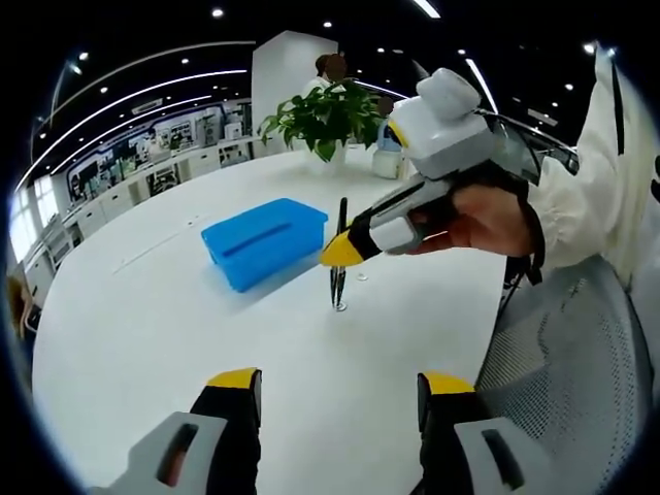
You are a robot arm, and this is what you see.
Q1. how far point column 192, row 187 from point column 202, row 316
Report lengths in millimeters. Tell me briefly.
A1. 704 mm or so.

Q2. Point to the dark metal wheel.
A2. This photo doesn't show any dark metal wheel.

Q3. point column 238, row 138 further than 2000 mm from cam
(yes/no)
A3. Yes.

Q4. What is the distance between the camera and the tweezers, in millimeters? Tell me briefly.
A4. 228 mm or so.

